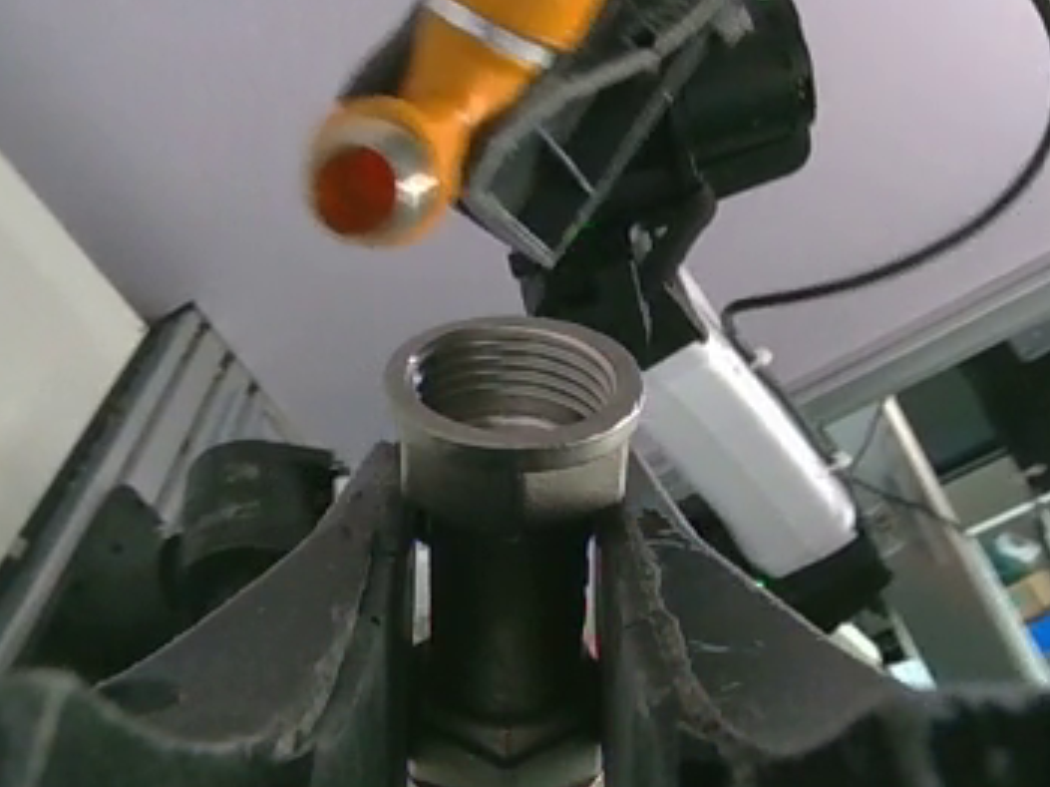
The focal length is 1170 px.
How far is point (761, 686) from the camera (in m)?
0.075
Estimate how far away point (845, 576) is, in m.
0.568
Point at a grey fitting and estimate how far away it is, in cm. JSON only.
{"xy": [462, 390], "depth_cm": 12.6}
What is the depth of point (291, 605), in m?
0.092
